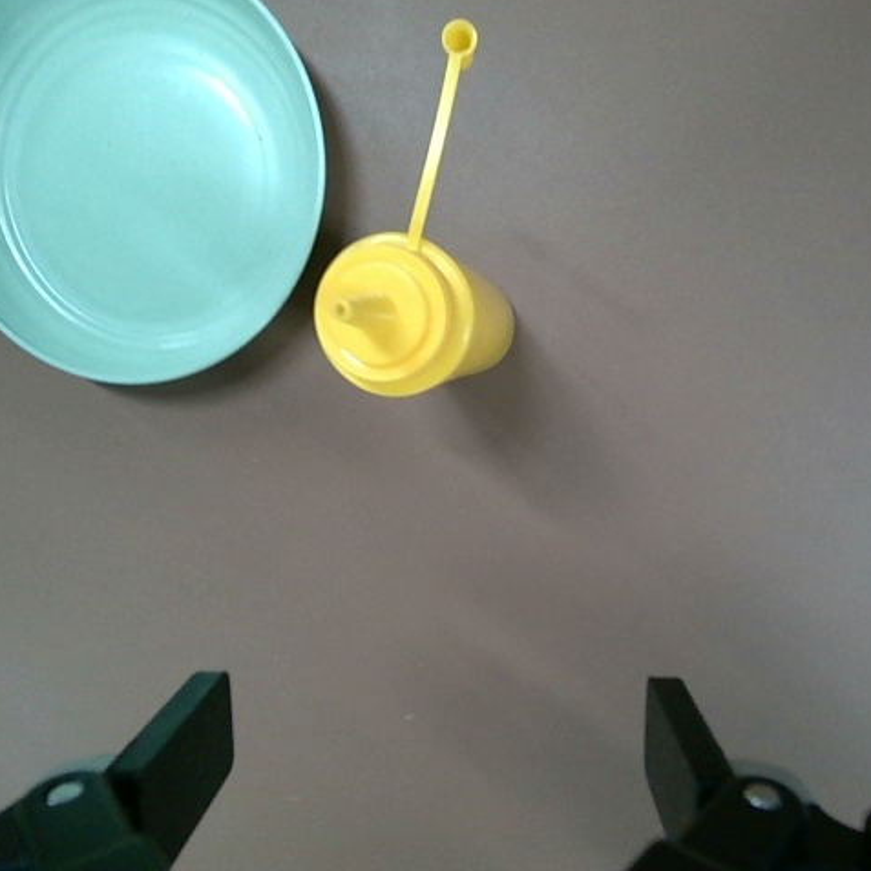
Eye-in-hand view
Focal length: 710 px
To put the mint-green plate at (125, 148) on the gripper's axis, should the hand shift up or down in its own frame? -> The gripper should go up.
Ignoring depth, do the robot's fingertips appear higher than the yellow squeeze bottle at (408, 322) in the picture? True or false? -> False.
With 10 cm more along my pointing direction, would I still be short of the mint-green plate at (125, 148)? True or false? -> True.
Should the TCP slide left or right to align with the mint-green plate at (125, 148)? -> Left for the mint-green plate at (125, 148).
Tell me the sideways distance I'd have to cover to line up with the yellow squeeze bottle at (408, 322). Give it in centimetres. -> About 1.2 cm left.
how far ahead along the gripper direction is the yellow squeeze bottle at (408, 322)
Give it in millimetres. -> Still 38 mm.
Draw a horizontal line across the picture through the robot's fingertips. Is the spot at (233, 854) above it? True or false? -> False.
